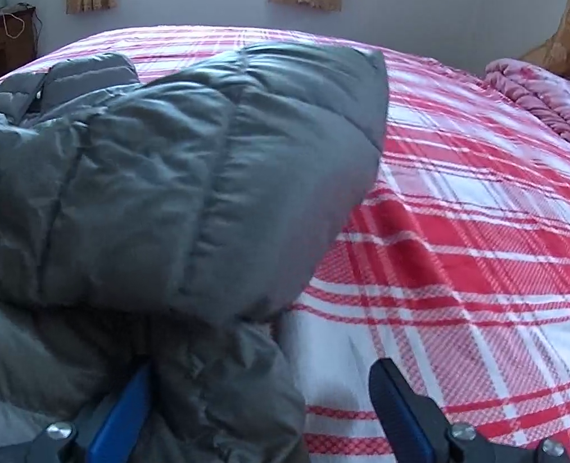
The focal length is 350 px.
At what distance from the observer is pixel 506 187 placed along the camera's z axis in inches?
11.53

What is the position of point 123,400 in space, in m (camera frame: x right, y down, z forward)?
(-0.043, 0.045, 0.077)

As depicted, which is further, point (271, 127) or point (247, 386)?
point (271, 127)

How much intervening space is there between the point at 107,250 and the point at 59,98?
0.903 ft

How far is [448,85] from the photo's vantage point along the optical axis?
69.8 cm

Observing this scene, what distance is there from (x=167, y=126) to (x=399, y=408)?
0.399 ft

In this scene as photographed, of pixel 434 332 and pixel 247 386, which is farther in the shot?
pixel 434 332

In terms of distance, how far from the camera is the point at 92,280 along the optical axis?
0.325 ft

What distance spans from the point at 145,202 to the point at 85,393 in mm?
66

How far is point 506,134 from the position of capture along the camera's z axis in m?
0.47

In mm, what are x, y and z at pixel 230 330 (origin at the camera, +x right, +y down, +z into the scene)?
(-17, 31, 105)

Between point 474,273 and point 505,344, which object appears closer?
point 505,344

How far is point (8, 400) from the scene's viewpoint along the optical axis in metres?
0.08

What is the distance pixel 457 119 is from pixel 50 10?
2.30 m

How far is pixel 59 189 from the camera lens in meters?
0.11

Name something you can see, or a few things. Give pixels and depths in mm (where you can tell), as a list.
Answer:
- pink blanket (568, 108)
- folded sleeve (168, 181): 111 mm
- grey side hem (225, 422): 88 mm

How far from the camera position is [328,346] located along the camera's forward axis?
5.20 inches

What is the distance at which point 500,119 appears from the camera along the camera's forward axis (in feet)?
1.80
